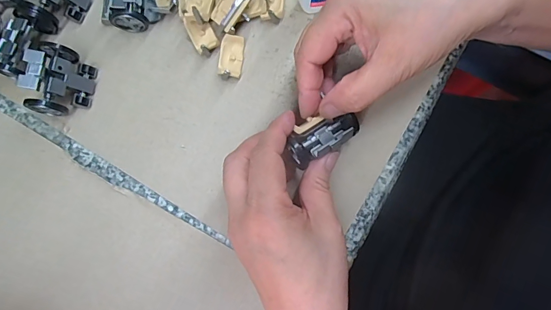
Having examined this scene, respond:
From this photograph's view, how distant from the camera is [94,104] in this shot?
28.4cm

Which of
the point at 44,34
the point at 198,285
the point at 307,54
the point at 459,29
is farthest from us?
the point at 44,34

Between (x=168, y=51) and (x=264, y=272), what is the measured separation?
18.6 cm

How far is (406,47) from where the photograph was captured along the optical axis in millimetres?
203

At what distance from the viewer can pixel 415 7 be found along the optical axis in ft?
0.65

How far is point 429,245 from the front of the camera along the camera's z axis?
1.063 ft

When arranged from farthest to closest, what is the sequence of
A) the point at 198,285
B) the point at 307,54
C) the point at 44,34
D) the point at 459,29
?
the point at 44,34, the point at 198,285, the point at 307,54, the point at 459,29

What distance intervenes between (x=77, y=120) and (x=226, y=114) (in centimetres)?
11.2

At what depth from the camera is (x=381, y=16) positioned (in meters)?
0.20

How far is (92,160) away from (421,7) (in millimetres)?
241

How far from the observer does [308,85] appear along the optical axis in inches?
9.25

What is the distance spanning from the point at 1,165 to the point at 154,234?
0.13m

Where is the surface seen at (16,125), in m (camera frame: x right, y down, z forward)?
(-0.194, -0.022, 0.283)

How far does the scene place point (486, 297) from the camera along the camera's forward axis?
8.40 inches

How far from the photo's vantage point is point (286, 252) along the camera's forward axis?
198 mm

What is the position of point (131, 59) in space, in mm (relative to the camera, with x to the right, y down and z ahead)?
(-112, -74, 293)

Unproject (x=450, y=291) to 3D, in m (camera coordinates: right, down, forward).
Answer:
(0.120, 0.094, 0.259)

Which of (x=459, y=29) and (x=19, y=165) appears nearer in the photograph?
(x=459, y=29)

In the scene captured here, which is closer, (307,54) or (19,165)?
(307,54)

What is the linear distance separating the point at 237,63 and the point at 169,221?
12.6 cm

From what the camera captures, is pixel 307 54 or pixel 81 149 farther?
pixel 81 149

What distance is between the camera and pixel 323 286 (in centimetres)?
20.2

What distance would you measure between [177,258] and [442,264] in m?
0.20
